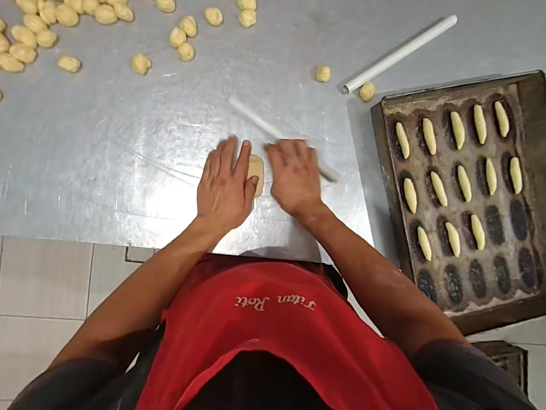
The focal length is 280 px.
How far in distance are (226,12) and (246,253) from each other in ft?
1.589

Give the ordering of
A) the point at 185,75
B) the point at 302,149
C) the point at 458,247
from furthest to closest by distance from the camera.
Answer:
the point at 458,247, the point at 185,75, the point at 302,149

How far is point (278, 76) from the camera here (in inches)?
22.70

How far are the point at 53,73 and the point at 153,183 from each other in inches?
10.81

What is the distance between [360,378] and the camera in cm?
22.0

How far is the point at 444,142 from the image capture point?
23.86 inches

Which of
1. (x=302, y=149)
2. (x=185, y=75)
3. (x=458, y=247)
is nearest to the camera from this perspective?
(x=302, y=149)

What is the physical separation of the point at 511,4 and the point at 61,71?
97.3 cm

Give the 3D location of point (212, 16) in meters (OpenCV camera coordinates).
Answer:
(-0.118, -0.367, 0.536)

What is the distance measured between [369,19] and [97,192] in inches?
26.04

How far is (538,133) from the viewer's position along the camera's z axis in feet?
1.928

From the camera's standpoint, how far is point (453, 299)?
618 millimetres

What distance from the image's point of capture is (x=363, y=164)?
1.941 feet

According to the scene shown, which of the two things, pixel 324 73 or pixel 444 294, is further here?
pixel 444 294

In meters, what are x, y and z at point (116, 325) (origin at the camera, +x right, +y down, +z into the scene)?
(-0.202, 0.155, 0.364)

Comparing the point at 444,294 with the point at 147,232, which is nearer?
the point at 147,232

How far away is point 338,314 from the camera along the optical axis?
1.036ft

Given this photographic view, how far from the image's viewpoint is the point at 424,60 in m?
0.605

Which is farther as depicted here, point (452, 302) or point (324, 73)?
point (452, 302)

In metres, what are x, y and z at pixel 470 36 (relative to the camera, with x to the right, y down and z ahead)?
(0.457, -0.389, 0.634)

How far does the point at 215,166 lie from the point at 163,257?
0.186 meters

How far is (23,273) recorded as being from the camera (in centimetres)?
139.0

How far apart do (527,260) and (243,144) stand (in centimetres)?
69.2
